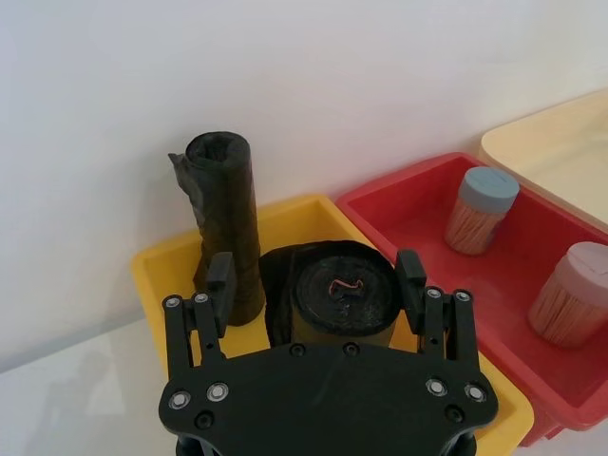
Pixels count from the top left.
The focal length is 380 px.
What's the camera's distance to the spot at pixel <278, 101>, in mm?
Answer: Roughly 281 millimetres from the viewpoint.
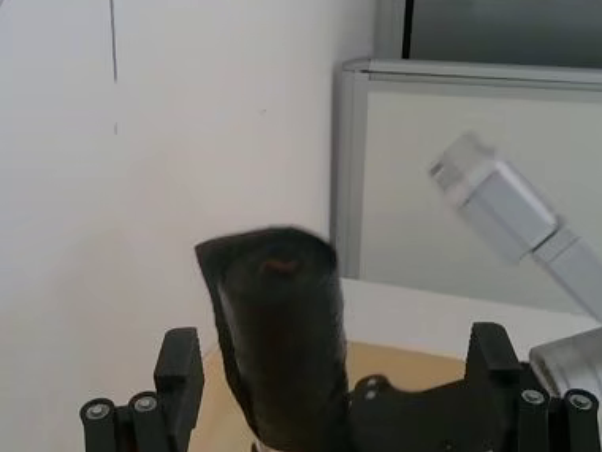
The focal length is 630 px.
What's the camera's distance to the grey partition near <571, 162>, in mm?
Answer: Roughly 703 millimetres from the viewpoint.
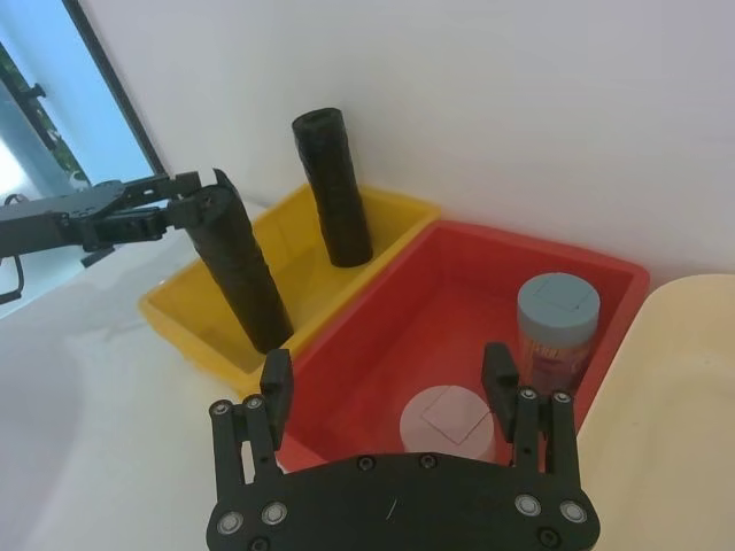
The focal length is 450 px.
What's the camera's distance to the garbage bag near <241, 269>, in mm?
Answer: Roughly 355 millimetres from the viewpoint.
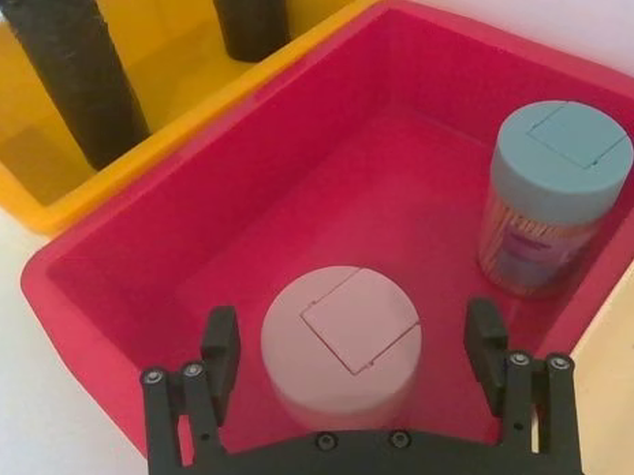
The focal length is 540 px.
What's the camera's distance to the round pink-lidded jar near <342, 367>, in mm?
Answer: Roughly 159 millimetres from the viewpoint.
